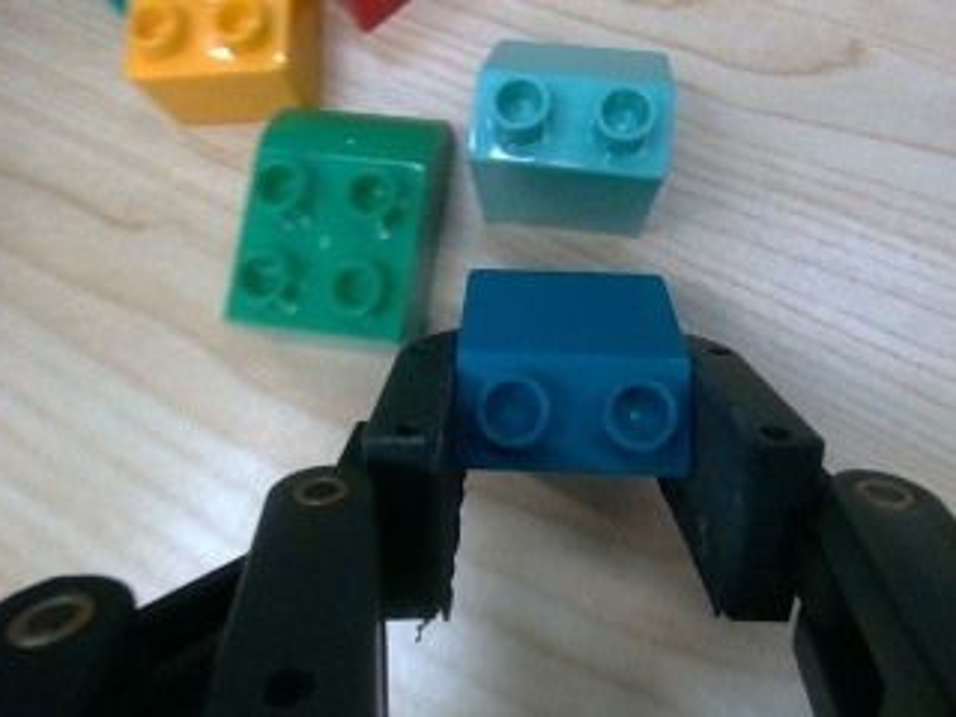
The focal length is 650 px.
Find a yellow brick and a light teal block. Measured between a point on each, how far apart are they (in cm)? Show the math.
Yellow brick: pixel (222, 52), depth ≈ 12.0 cm
Light teal block: pixel (572, 138), depth ≈ 10.2 cm
Offset in the image plane ≈ 6.7 cm
Depth offset = 12.0 − 10.2 = 1.8 cm
Straight-line distance = √(offset in the image plane² + depth offset²) = √(6.7² + 1.8²) = 6.9 cm
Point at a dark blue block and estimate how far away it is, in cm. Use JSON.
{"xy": [572, 383], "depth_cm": 8.3}
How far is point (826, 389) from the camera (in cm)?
12.2
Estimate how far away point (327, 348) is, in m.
0.13
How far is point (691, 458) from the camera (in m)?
0.09
